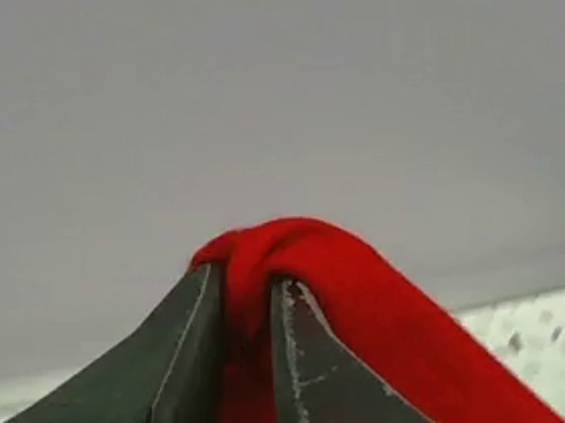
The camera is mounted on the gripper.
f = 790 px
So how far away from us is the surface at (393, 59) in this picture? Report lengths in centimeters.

Maybe 51.7 cm.

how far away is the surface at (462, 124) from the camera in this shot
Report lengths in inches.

Approximately 23.2 in.

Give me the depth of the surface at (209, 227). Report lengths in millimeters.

563 mm, roughly.

